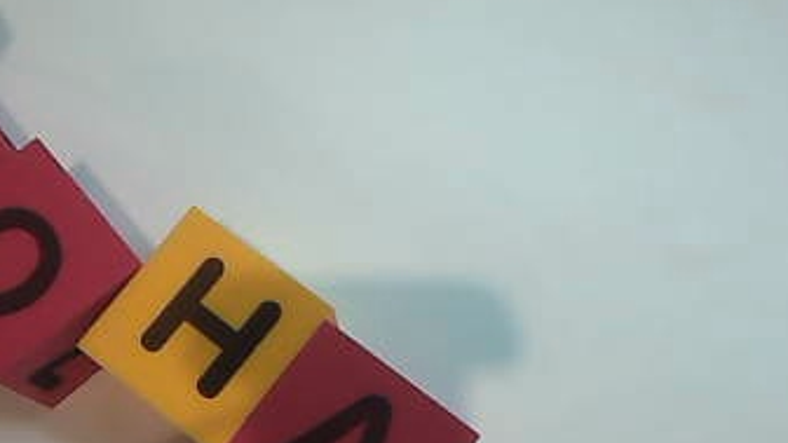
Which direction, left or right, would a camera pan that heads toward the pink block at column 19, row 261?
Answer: left
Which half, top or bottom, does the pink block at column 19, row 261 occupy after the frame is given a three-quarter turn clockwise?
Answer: bottom
